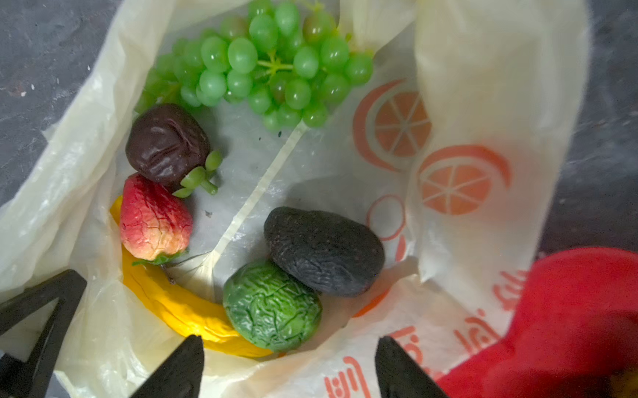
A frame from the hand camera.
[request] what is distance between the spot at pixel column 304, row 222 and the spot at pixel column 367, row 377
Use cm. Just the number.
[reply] 8.9
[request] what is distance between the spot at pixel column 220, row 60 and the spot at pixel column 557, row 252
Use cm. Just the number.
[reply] 26.0
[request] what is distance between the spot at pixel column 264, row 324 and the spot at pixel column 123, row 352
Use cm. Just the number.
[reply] 9.5
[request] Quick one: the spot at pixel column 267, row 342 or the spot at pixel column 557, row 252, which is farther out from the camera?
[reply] spot at pixel column 557, row 252
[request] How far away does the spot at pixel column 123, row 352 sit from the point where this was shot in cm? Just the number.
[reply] 14.6
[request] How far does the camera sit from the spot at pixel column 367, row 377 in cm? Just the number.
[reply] 13.6
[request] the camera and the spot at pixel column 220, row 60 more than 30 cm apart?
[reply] No
